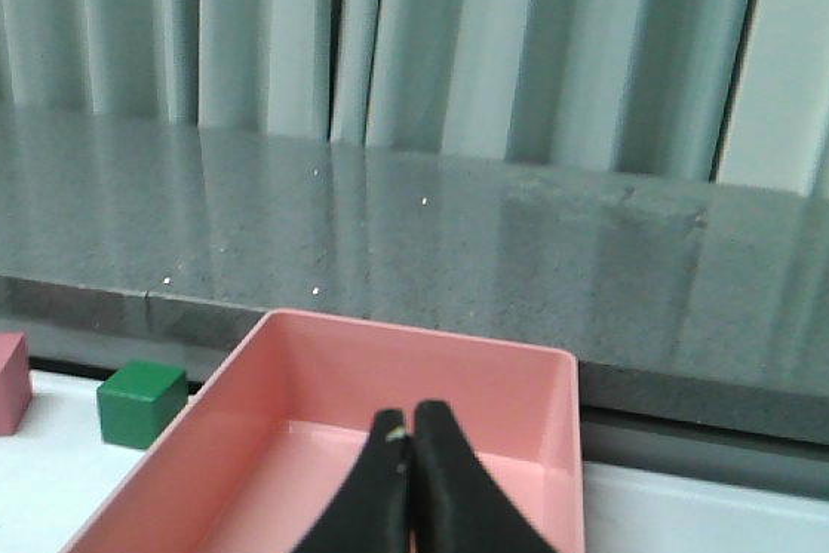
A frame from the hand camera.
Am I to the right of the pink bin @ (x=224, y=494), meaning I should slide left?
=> yep
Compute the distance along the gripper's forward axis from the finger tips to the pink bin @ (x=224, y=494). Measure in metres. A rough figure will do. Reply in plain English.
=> Moving straight along its axis, the tool tip reaches the level of the pink bin @ (x=224, y=494) after 0.32 metres.
